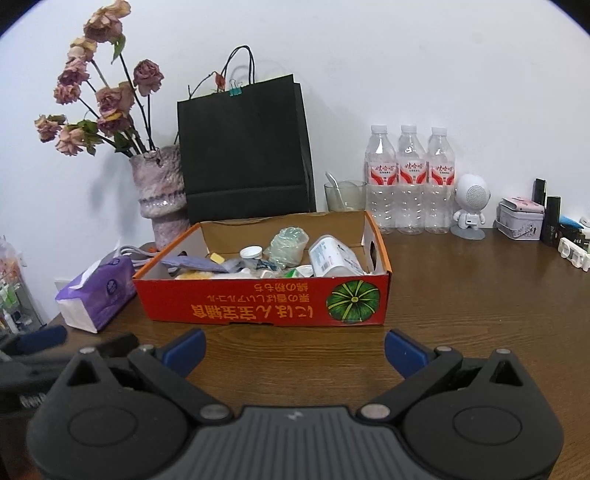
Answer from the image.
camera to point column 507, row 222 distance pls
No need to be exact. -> 19 in
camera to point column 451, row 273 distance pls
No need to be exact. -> 15 in
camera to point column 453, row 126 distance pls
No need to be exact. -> 18 in
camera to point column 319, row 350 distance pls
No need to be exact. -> 11 in
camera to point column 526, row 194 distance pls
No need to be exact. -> 19 in
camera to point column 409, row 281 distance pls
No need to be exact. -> 15 in
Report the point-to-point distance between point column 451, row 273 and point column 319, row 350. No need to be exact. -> 10 in
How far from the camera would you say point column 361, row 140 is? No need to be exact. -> 21 in
